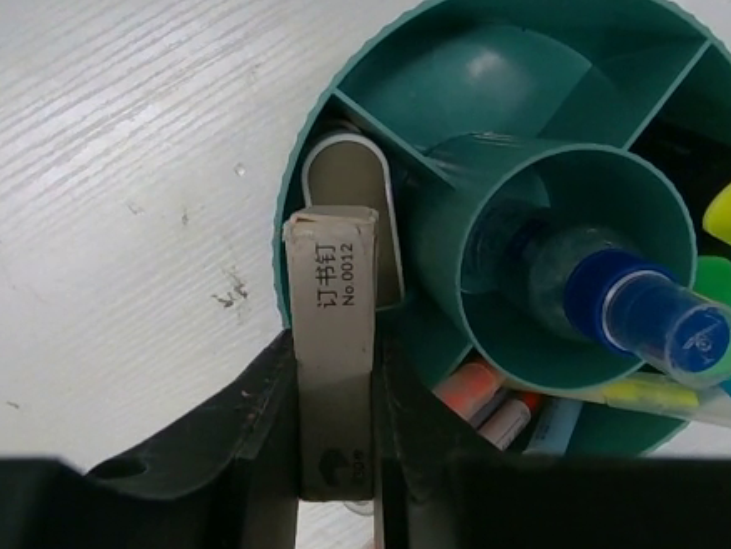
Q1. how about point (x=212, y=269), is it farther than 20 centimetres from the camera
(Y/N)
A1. Y

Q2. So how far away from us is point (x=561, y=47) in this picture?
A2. 22.9 centimetres

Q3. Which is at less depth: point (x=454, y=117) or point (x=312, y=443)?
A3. point (x=312, y=443)

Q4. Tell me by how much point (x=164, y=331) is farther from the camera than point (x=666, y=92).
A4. 9.5 centimetres

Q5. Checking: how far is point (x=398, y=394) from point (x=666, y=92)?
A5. 12.4 centimetres

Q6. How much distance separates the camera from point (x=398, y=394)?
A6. 10.5 centimetres

